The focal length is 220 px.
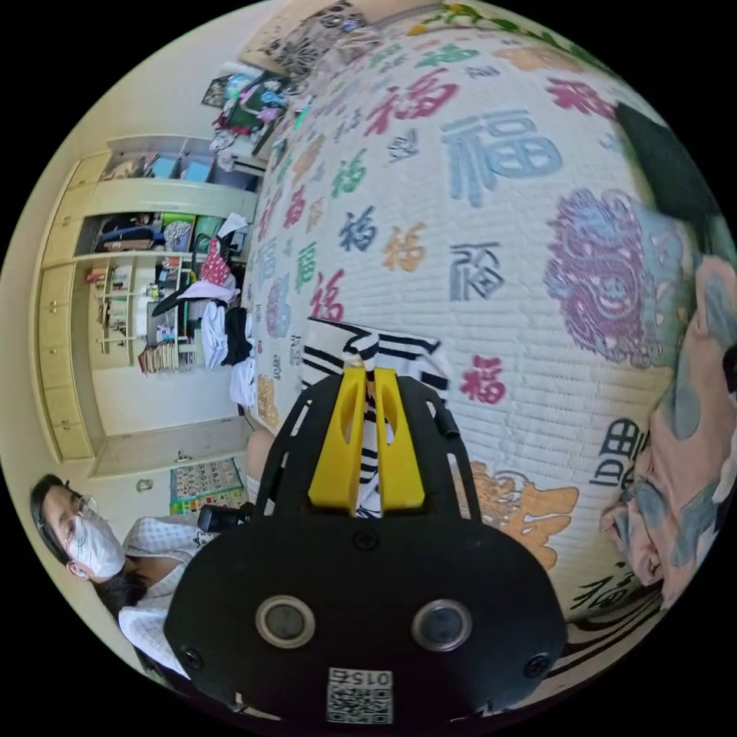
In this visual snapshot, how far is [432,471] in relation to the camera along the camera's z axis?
0.216 feet

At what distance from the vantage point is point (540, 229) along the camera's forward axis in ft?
0.396

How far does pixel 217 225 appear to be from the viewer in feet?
4.593

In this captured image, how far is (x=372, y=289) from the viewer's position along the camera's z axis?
0.847ft

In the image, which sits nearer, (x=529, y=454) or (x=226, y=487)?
(x=529, y=454)

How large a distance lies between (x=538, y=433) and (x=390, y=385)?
142 mm

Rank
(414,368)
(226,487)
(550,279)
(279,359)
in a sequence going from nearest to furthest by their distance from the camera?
(550,279) < (414,368) < (279,359) < (226,487)

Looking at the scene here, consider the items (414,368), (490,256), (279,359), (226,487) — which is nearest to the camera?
(490,256)

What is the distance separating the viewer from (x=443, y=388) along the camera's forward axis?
205mm

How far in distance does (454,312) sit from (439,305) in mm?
17

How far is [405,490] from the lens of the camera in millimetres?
61

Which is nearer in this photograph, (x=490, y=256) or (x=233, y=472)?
(x=490, y=256)

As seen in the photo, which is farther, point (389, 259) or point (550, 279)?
point (389, 259)

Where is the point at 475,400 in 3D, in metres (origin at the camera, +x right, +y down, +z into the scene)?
(0.096, 0.022, 0.182)

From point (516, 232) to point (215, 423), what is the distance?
9.827 feet

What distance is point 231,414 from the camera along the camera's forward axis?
240.4cm

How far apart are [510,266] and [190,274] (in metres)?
2.320

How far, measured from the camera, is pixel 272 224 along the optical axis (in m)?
0.518

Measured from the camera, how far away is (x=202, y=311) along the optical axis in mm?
1705

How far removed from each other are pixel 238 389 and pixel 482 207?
854 millimetres

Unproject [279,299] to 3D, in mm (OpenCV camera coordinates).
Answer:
(-213, -179, 468)

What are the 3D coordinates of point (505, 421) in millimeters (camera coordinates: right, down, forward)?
(118, 40, 163)

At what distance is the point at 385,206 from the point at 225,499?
1912mm
